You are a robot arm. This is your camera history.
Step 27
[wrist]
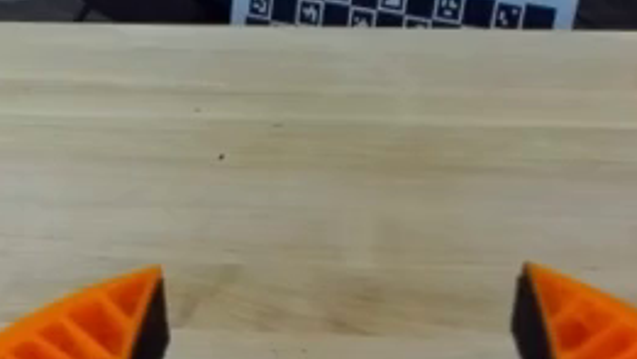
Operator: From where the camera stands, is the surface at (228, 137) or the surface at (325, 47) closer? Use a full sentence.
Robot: From the camera's viewpoint, the closer of the surface at (228, 137) and the surface at (325, 47) is the surface at (228, 137).
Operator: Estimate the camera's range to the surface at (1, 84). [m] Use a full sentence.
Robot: From the viewpoint of this photo, the surface at (1, 84) is 0.596 m away.
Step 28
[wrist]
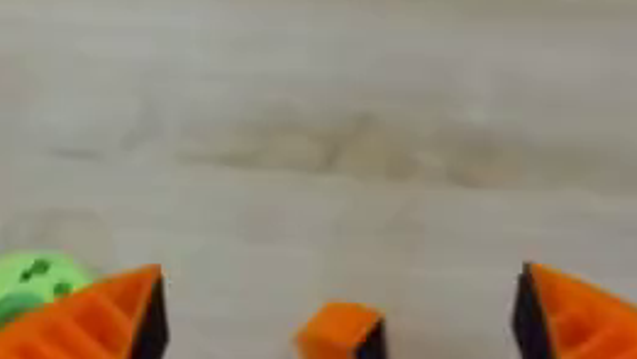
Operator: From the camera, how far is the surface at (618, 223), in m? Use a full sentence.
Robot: From where the picture was taken, the surface at (618, 223) is about 0.464 m away.
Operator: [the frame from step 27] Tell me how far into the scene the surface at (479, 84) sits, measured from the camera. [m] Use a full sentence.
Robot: The picture puts the surface at (479, 84) at a depth of 0.588 m.
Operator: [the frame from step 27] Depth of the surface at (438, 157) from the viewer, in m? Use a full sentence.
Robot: The camera is separated from the surface at (438, 157) by 0.519 m.
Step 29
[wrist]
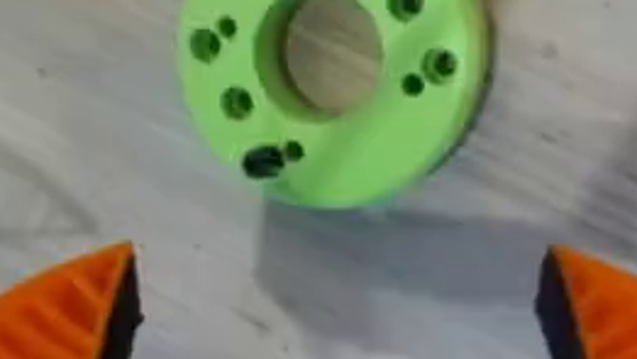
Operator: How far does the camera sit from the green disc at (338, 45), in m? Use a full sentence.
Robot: The picture puts the green disc at (338, 45) at a depth of 0.270 m.
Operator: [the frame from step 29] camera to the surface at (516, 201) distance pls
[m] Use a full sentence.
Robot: The camera's distance to the surface at (516, 201) comes out to 0.262 m.
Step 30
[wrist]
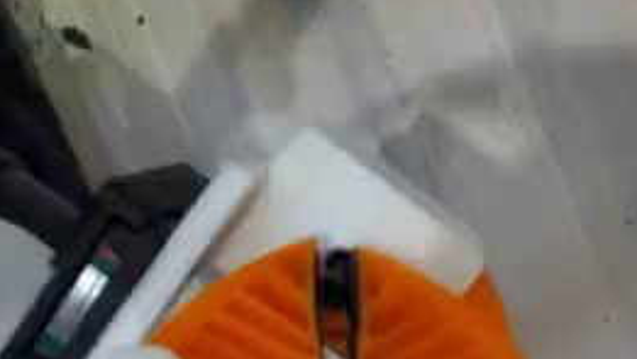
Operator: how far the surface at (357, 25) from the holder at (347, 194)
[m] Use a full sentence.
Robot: The vector from the surface at (357, 25) to the holder at (347, 194) has a length of 0.189 m.
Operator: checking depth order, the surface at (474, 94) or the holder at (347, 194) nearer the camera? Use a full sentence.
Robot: In this photo, of the surface at (474, 94) and the holder at (347, 194), the one closer to the camera is the holder at (347, 194).
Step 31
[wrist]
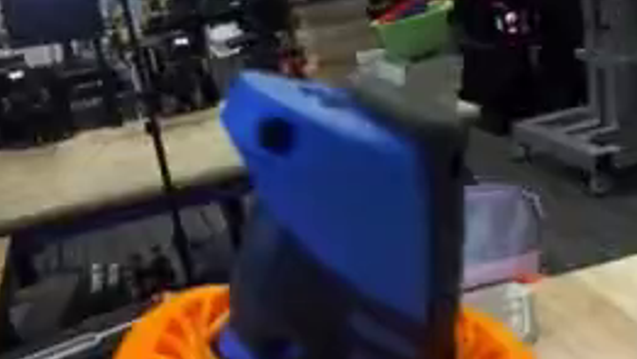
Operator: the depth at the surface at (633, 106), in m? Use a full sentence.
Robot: The surface at (633, 106) has a depth from the camera of 3.924 m.
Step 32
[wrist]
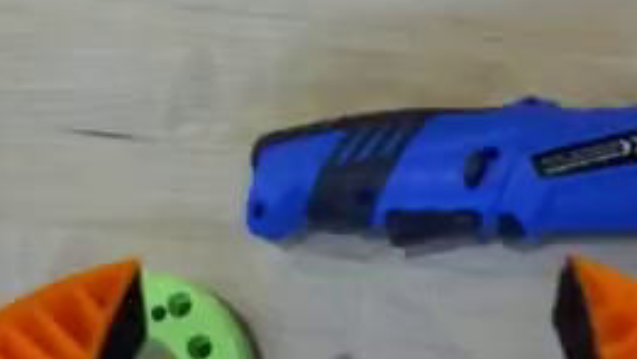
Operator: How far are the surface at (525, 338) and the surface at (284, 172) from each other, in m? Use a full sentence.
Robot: Taking depth into account, the surface at (525, 338) and the surface at (284, 172) are 0.112 m apart.
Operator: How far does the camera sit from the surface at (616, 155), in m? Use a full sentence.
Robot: Measured from the camera, the surface at (616, 155) is 0.311 m away.
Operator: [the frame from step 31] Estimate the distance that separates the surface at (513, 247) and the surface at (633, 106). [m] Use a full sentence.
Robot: Measured in 3D, the distance from the surface at (513, 247) to the surface at (633, 106) is 3.258 m.
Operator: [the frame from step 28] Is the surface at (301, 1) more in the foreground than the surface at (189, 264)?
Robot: Nope
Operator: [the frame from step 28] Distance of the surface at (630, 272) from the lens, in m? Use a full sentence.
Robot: The camera's distance to the surface at (630, 272) comes out to 0.448 m.
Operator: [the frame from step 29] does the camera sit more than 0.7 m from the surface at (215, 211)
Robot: Nope
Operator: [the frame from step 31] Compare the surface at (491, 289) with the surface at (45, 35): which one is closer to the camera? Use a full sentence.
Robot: The nearer to the camera, of the surface at (491, 289) and the surface at (45, 35), is the surface at (491, 289).
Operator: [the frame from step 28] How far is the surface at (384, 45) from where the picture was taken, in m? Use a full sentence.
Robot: The range from the camera to the surface at (384, 45) is 0.548 m.
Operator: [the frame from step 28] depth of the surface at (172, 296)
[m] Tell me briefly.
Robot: The surface at (172, 296) is at a depth of 0.464 m.
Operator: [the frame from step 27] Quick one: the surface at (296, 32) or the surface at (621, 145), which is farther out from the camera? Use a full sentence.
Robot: Out of the surface at (621, 145) and the surface at (296, 32), the one further from the camera is the surface at (296, 32).
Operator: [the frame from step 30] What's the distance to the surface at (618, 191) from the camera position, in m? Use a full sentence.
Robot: Seen from the camera, the surface at (618, 191) lies at a depth of 0.356 m.
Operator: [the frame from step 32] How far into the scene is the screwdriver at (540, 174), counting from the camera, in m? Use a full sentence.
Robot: The estimated depth of the screwdriver at (540, 174) from the camera is 0.315 m.
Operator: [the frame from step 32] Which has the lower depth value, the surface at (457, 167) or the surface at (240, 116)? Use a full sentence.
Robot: Between the surface at (240, 116) and the surface at (457, 167), the nearer to the camera turns out to be the surface at (457, 167).
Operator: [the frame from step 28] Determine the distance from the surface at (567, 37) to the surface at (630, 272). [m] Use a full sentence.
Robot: The actual distance between the surface at (567, 37) and the surface at (630, 272) is close to 0.159 m.
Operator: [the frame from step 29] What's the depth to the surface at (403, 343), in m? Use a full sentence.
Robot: The surface at (403, 343) has a depth from the camera of 0.281 m.
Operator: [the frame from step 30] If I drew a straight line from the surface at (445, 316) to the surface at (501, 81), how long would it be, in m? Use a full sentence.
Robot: The surface at (501, 81) lies at a distance from the surface at (445, 316) of about 0.215 m.
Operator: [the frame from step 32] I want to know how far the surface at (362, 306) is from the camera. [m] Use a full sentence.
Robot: From the look of it, the surface at (362, 306) is 0.354 m from the camera.
